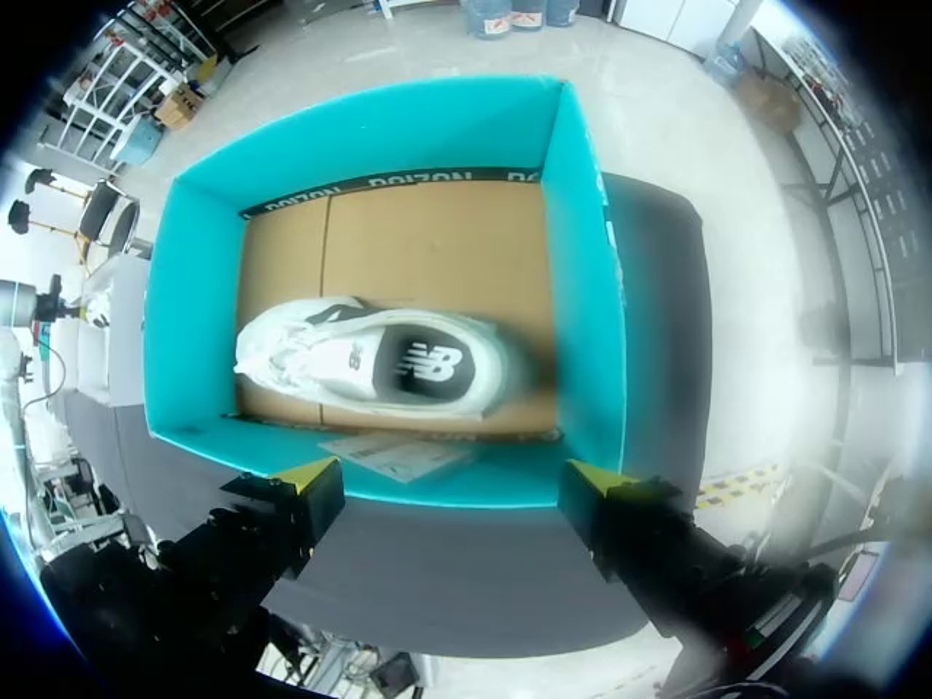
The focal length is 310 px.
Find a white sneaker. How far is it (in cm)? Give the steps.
Pixel: (399, 363)
Edges: (373, 412), (389, 310)
Span in pixels = sqrt((389 - 373)**2 + (412 - 310)**2) = 103 px
Actual span ~ 8.0 cm
Distance from the camera = focal length * actual span / span in pixels = 310 * 8.0 / 103 = 24.1 cm
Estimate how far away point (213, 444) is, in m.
0.20
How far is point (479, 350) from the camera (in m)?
0.23
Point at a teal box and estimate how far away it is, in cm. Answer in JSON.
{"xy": [522, 124], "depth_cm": 20.4}
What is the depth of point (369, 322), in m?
0.23
